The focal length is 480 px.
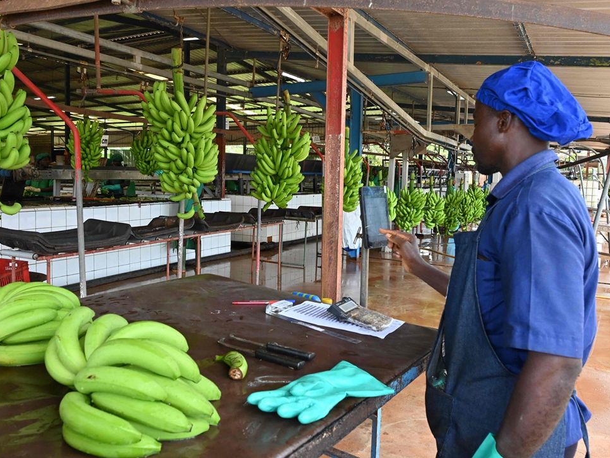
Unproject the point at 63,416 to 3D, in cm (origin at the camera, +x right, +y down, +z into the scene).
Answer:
(-56, 44, 109)

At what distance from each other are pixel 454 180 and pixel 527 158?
11072 mm

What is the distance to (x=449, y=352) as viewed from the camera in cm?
149

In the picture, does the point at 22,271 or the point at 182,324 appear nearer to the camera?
the point at 182,324

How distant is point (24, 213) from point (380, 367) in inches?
202

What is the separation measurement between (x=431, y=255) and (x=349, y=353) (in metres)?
9.17

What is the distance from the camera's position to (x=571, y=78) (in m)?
6.24

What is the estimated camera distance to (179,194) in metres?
3.74

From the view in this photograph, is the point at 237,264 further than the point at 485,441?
Yes

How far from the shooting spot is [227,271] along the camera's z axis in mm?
7977

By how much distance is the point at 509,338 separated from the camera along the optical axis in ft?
4.03

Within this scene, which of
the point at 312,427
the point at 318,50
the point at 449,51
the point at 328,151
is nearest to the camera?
the point at 312,427

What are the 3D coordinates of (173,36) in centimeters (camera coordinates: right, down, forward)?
(-254, -370, 914)

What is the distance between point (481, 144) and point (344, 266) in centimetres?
767

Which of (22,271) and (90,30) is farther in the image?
(90,30)

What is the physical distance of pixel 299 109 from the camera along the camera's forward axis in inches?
381

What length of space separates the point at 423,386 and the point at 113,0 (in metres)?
3.58

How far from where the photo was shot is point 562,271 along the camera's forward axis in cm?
119

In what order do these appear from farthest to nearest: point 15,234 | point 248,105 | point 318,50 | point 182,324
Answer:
1. point 248,105
2. point 318,50
3. point 15,234
4. point 182,324

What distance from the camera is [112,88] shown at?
1575 cm

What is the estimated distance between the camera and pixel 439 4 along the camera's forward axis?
190cm

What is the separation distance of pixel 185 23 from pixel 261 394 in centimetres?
739

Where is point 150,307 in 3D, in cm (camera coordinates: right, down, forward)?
(-76, 39, 233)
